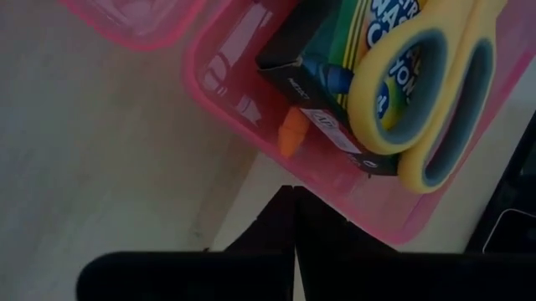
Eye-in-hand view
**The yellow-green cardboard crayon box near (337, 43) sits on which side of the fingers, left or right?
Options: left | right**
right

